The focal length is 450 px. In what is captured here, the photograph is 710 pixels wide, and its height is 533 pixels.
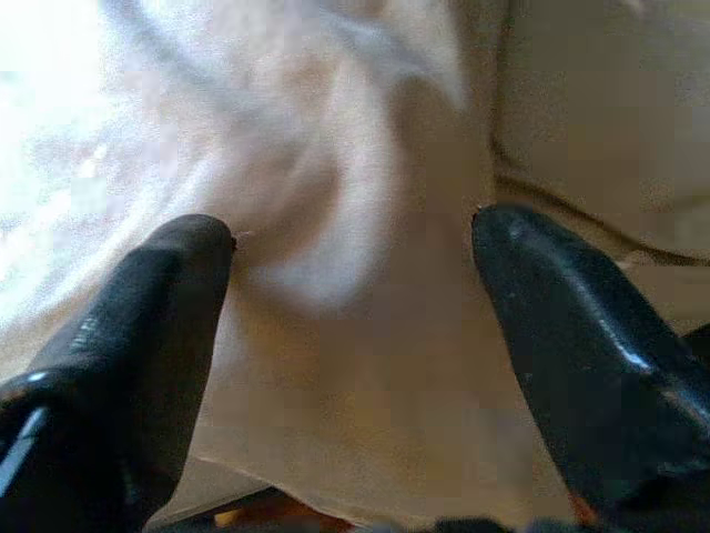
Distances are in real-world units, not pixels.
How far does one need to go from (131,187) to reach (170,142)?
0.044ft

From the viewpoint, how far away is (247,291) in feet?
0.33

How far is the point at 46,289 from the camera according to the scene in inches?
3.93

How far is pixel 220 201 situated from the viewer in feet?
0.33

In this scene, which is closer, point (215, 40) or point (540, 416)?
point (540, 416)

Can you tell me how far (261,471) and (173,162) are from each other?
3.09 inches

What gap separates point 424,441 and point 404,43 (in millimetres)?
103

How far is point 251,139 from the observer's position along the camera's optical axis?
0.10 metres

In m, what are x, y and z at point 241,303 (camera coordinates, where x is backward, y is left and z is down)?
(-0.100, 0.026, 0.009)

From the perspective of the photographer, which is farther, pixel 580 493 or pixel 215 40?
pixel 215 40

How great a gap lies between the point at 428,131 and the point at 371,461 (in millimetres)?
85

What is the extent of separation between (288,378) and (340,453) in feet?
0.08

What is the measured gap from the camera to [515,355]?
84 mm

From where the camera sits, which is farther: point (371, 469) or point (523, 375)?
point (371, 469)

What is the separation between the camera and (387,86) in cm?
10.3

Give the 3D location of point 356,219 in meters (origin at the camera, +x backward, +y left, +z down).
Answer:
(-0.100, -0.001, -0.010)

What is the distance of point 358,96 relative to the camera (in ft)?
0.33

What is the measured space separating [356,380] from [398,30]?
0.09 meters

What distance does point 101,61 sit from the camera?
4.12 inches

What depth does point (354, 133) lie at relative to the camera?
0.329ft

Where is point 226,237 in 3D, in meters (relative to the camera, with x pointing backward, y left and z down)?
(-0.089, 0.026, -0.005)
